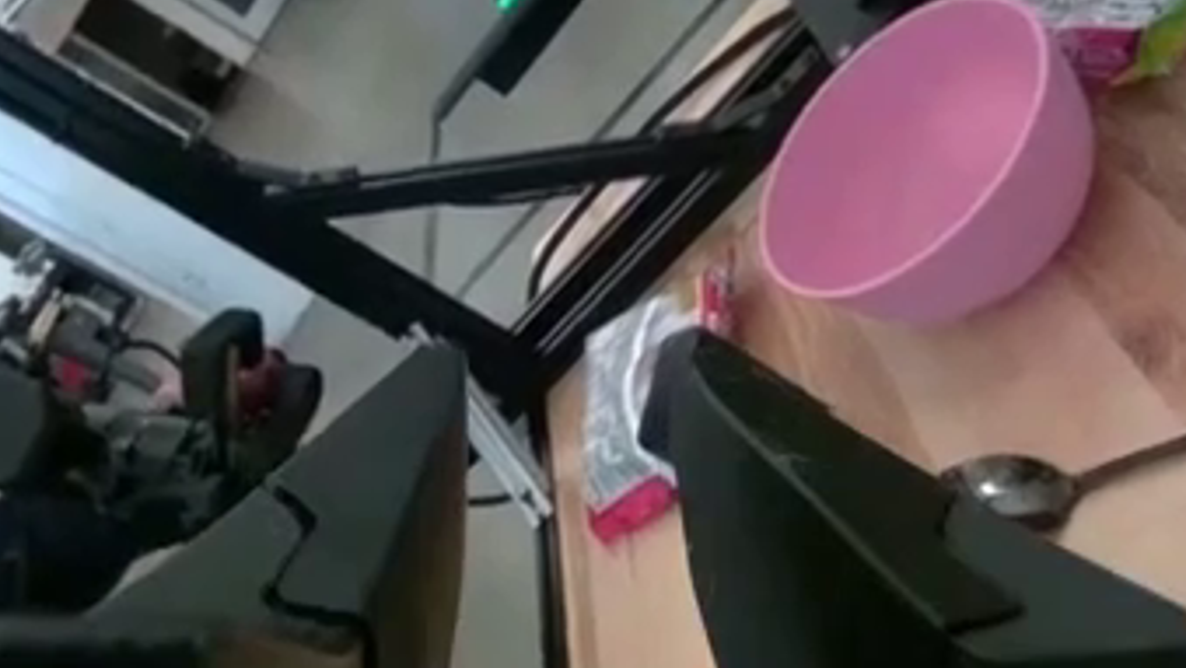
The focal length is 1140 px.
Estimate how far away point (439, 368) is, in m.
0.097
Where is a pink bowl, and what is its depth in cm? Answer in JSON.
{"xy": [942, 162], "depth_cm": 52.0}
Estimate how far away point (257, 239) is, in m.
0.722
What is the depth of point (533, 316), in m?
0.813
